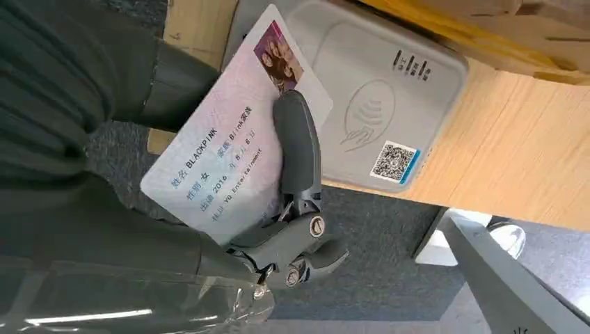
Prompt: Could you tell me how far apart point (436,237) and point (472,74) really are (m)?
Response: Roughly 1.210 m in a straight line.

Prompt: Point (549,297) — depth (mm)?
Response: Maybe 982 mm.

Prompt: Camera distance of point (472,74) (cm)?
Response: 19.5 cm, roughly.

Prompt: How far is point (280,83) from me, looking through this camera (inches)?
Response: Estimated at 5.0 in.

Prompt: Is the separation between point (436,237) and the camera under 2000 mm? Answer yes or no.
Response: Yes.

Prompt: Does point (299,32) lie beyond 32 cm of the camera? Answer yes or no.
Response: No.

